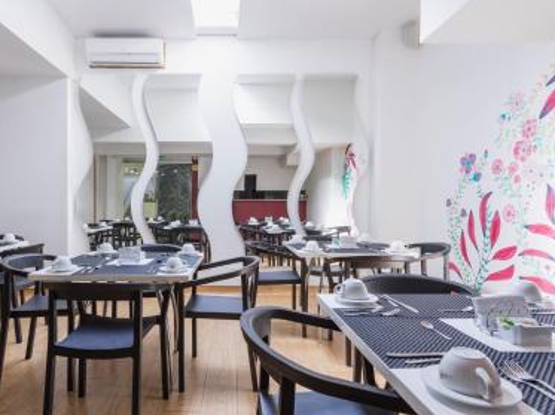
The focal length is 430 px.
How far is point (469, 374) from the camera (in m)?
0.810
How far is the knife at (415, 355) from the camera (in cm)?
103.7
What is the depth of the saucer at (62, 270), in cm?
223.9
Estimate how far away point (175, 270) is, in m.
2.271
